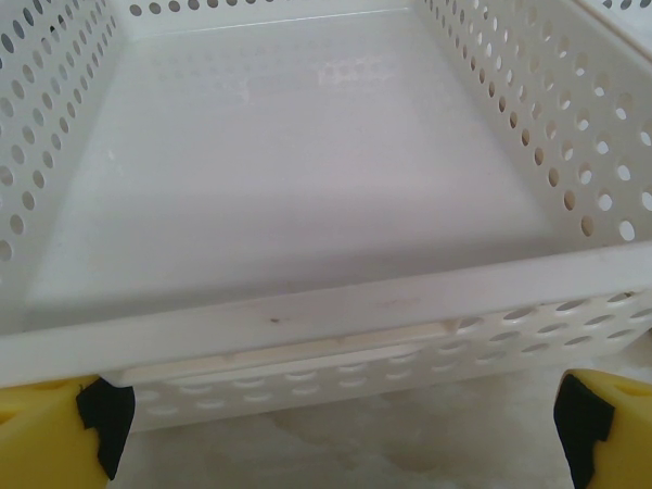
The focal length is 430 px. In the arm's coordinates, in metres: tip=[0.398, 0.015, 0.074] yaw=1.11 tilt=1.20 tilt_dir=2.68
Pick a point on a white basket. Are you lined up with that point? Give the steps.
White basket: at (285, 211)
Spot straight below the gripper: (343, 387)
Error right in the picture ≈ -0.028 m
Error up in the picture ≈ 0.109 m
Picture right, in the arm's axes = (cos(yaw), sin(yaw)) = (cos(1.11), sin(1.11)) = (0.445, 0.896)
Picture up, in the arm's axes = (-sin(yaw), cos(yaw)) = (-0.896, 0.445)
Move = error right × picture right + error up × picture up = -0.028 × (0.445, 0.896) + 0.109 × (-0.896, 0.445) = (-0.110, 0.023) m
New position = tip + move = (0.398, 0.015) + (-0.110, 0.023) = (0.288, 0.038) m
Length of the move = √((-0.110)² + 0.023²) = 0.112 m
Lined up (within 0.02 m)? 0.112 ≥ 0.02, so no
